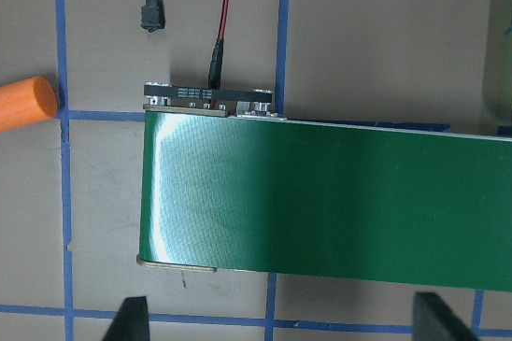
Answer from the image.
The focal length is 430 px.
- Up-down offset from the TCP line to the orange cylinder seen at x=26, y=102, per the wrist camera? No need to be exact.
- The gripper's vertical error to the orange cylinder seen at x=26, y=102, expressed in its own frame, is 7 centimetres up.
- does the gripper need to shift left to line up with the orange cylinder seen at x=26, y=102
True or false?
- true
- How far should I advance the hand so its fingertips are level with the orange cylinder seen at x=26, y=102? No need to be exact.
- Ignoring sideways offset, the orange cylinder seen at x=26, y=102 is ahead of the fingertips along the gripper's axis by 29 centimetres.
